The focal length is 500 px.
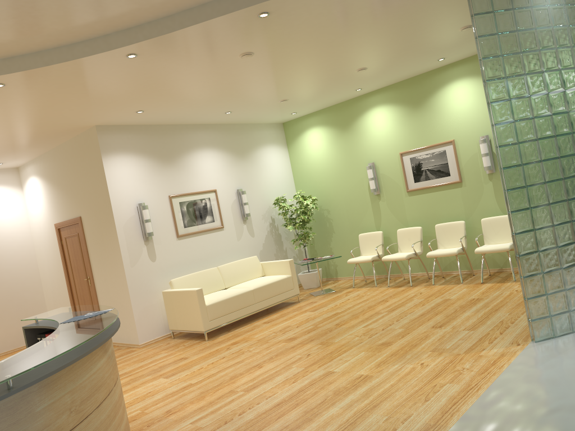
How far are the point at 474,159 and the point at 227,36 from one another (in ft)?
15.4

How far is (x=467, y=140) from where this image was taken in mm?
7819

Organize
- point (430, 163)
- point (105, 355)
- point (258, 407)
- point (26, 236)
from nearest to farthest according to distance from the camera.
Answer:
point (105, 355)
point (258, 407)
point (430, 163)
point (26, 236)

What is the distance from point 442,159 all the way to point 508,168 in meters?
3.73

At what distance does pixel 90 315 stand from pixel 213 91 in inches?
156

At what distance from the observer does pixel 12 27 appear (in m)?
4.05

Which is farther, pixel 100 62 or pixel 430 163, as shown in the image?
pixel 430 163

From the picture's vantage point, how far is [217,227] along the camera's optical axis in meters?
8.71

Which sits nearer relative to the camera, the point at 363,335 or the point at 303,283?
the point at 363,335

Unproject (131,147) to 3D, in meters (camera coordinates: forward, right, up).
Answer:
(7.70, -2.41, 1.05)

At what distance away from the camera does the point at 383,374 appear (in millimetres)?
4463

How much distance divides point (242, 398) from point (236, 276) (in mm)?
3906

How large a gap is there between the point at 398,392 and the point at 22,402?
2.77 metres

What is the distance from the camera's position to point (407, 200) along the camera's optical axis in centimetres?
866

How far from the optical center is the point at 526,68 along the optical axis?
4512 mm

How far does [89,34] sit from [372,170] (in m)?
5.60

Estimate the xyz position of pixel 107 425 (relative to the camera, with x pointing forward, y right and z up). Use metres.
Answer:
(2.90, -1.05, -1.23)

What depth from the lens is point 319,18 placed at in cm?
477

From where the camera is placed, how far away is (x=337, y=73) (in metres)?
7.04

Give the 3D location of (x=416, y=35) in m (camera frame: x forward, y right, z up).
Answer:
(5.97, 1.55, 2.16)

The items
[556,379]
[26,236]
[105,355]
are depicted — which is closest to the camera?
[105,355]

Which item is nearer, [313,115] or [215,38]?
[215,38]

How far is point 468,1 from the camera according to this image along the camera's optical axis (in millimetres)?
4484
